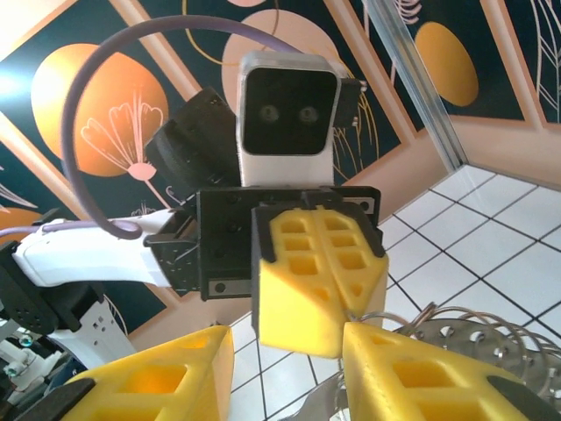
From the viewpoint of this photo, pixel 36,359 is 1290 mm away.
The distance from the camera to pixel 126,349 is 510 mm.
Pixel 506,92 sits 569 mm from the camera.
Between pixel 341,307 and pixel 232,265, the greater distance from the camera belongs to pixel 232,265.
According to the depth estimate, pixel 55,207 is 751 mm from the camera.
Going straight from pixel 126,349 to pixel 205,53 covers 565 mm.
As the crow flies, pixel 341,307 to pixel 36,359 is 1591 mm.
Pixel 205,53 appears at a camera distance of 698 mm.
